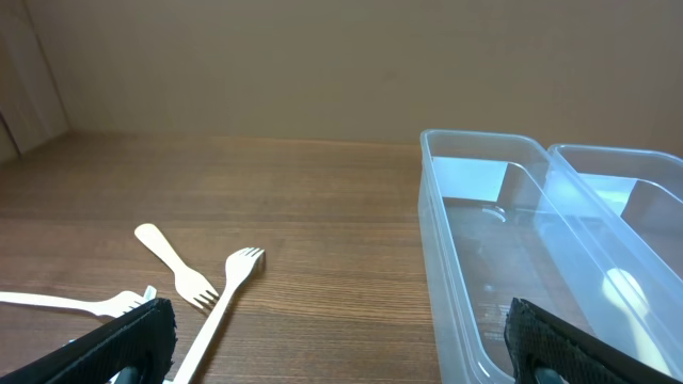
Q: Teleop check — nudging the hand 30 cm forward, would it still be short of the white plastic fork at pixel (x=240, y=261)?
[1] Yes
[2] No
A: 2
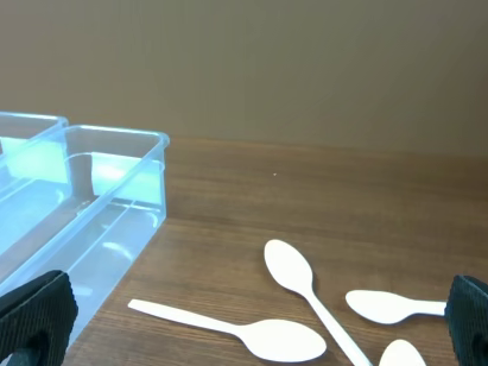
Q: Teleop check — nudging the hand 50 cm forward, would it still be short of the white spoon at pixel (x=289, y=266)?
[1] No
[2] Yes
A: 1
